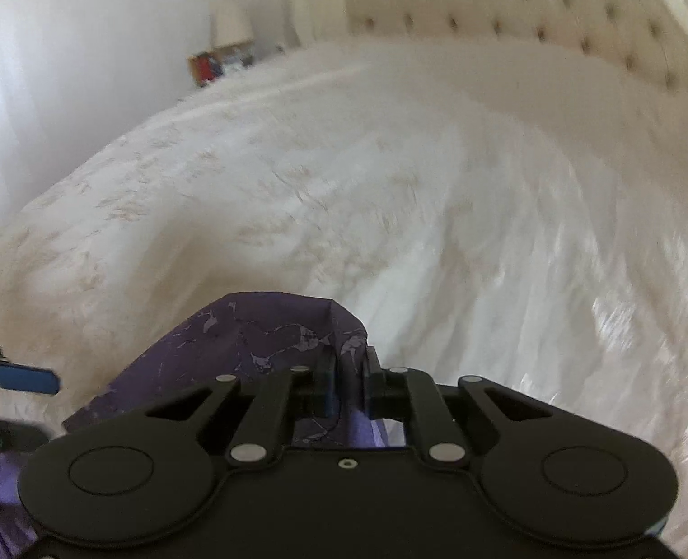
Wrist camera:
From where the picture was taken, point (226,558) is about 32 mm away.
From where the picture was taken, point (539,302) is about 205 mm away.
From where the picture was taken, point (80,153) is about 1062 mm away.
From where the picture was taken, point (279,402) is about 79 mm away.
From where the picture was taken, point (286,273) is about 261 mm away.
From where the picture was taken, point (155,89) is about 1231 mm away.
